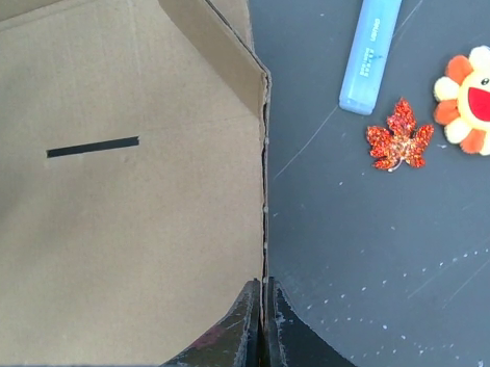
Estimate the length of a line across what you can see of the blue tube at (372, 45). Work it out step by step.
True span ≈ 2.3 cm
Opposite edges: (353, 40), (388, 49)
Apparent span = √((388 - 353)² + (49 - 40)²) = 36 px
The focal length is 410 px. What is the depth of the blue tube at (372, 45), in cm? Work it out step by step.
Depth = focal length × true span / apparent span = 410 × 2.3 / 36 = 26.2 cm
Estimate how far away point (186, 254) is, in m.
0.22
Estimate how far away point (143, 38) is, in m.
0.22
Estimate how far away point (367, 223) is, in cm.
27.1
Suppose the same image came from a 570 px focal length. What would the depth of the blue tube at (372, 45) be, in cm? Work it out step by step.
Depth = focal length × true span / apparent span = 570 × 2.3 / 36 = 36.4 cm
